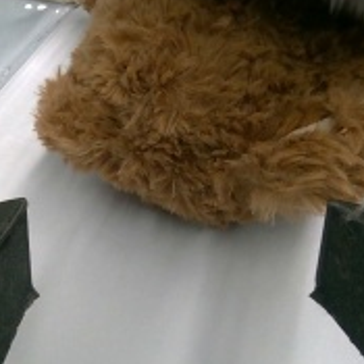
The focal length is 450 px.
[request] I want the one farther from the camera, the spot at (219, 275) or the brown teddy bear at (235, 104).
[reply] spot at (219, 275)
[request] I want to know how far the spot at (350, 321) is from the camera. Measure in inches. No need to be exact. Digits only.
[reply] 3
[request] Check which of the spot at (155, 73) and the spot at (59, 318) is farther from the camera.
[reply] spot at (59, 318)
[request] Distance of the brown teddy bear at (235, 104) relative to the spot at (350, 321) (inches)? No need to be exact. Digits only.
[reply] 3
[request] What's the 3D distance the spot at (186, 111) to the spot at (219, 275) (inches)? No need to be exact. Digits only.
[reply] 3
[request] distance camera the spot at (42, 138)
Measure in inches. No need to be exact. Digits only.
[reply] 7
